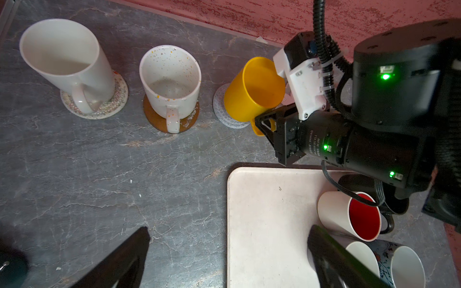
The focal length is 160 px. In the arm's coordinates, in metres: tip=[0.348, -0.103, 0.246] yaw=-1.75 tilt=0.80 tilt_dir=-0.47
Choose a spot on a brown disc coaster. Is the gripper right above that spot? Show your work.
Brown disc coaster: at (154, 120)
Where the gripper would land: (194, 206)
Offset right in the image ~ -0.086 m
Offset up in the image ~ 0.151 m
Image right, in the arm's axes = (cos(yaw), sin(yaw)) = (cos(-1.75), sin(-1.75)) = (-0.178, -0.984)
Image up, in the arm's axes = (-sin(yaw), cos(yaw)) = (0.984, -0.178)
Move = offset right * image right + offset up * image up = -0.086 * (-0.178, -0.984) + 0.151 * (0.984, -0.178) = (0.164, 0.058) m
Goal = tip + move = (0.348, -0.103) + (0.164, 0.058) = (0.512, -0.045) m
Length of the move = sqrt(0.164**2 + 0.058**2) = 0.174 m
Lined up (within 0.02 m)? 0.174 >= 0.02, so no
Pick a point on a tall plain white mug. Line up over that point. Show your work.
Tall plain white mug: at (64, 57)
Where the gripper would land: (194, 206)
Offset right in the image ~ -0.216 m
Offset up in the image ~ 0.214 m
Image right, in the arm's axes = (cos(yaw), sin(yaw)) = (cos(-1.75), sin(-1.75)) = (-0.178, -0.984)
Image up, in the arm's axes = (-sin(yaw), cos(yaw)) = (0.984, -0.178)
Move = offset right * image right + offset up * image up = -0.216 * (-0.178, -0.984) + 0.214 * (0.984, -0.178) = (0.249, 0.174) m
Goal = tip + move = (0.348, -0.103) + (0.249, 0.174) = (0.597, 0.071) m
Length of the move = sqrt(0.249**2 + 0.174**2) = 0.304 m
Lined up already (within 0.02 m)? 0.304 >= 0.02, so no
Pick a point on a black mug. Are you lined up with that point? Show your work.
Black mug: at (357, 183)
Where the gripper would land: (194, 206)
Offset right in the image ~ 0.359 m
Offset up in the image ~ 0.042 m
Image right, in the arm's axes = (cos(yaw), sin(yaw)) = (cos(-1.75), sin(-1.75)) = (-0.178, -0.984)
Image up, in the arm's axes = (-sin(yaw), cos(yaw)) = (0.984, -0.178)
Move = offset right * image right + offset up * image up = 0.359 * (-0.178, -0.984) + 0.042 * (0.984, -0.178) = (-0.023, -0.361) m
Goal = tip + move = (0.348, -0.103) + (-0.023, -0.361) = (0.325, -0.464) m
Length of the move = sqrt((-0.023)**2 + (-0.361)**2) = 0.362 m
Lined up (within 0.02 m)? 0.362 >= 0.02, so no
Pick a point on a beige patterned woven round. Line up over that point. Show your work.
Beige patterned woven round: at (112, 104)
Where the gripper would land: (194, 206)
Offset right in the image ~ -0.163 m
Offset up in the image ~ 0.175 m
Image right, in the arm's axes = (cos(yaw), sin(yaw)) = (cos(-1.75), sin(-1.75)) = (-0.178, -0.984)
Image up, in the arm's axes = (-sin(yaw), cos(yaw)) = (0.984, -0.178)
Move = offset right * image right + offset up * image up = -0.163 * (-0.178, -0.984) + 0.175 * (0.984, -0.178) = (0.201, 0.129) m
Goal = tip + move = (0.348, -0.103) + (0.201, 0.129) = (0.549, 0.026) m
Length of the move = sqrt(0.201**2 + 0.129**2) = 0.239 m
Lined up already (within 0.02 m)? 0.239 >= 0.02, so no
